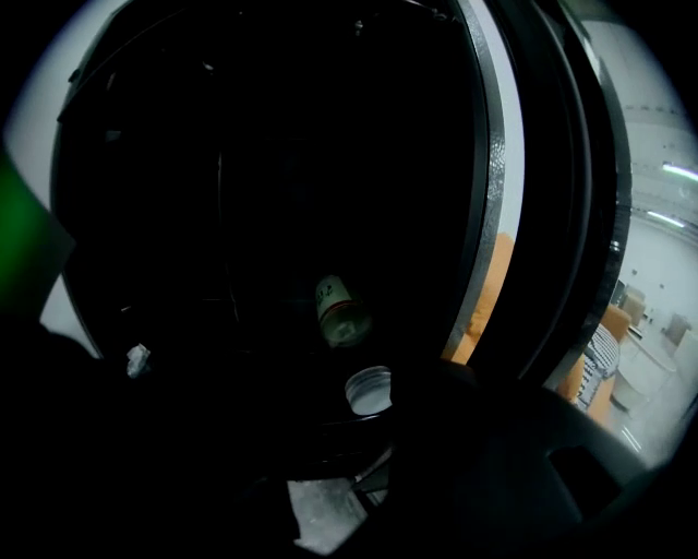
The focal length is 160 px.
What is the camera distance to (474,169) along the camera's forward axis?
0.242 feet

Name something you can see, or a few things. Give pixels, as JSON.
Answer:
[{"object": "round silver lid", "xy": [369, 390]}]
